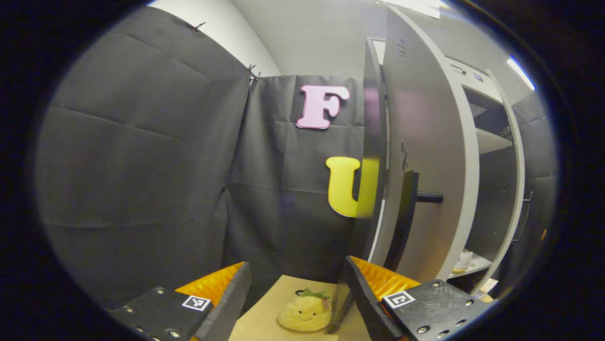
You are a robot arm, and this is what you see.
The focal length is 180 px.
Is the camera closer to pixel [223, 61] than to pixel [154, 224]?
no

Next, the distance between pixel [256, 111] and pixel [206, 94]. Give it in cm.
37.6 centimetres

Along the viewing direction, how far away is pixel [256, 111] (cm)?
107.7 centimetres

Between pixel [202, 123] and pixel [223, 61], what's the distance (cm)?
51.5 centimetres

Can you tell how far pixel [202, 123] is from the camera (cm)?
76.7 centimetres

